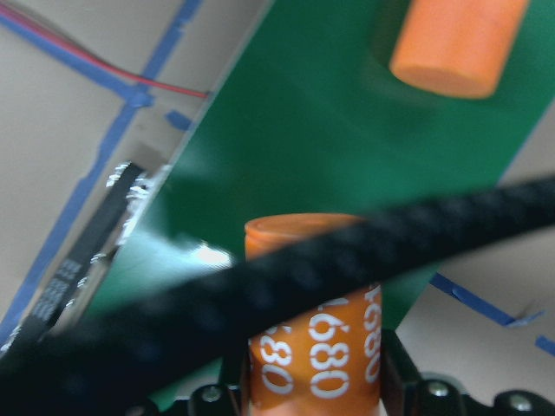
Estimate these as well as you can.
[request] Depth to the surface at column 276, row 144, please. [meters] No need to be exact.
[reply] 0.20 meters
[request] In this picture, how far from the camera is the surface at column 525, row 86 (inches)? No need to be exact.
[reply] 9 inches
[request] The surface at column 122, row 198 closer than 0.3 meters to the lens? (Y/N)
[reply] Y
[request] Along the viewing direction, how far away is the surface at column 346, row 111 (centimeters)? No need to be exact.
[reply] 20 centimeters
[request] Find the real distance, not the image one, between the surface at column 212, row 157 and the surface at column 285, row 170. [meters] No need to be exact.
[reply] 0.04 meters
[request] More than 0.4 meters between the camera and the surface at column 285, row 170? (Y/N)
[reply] N
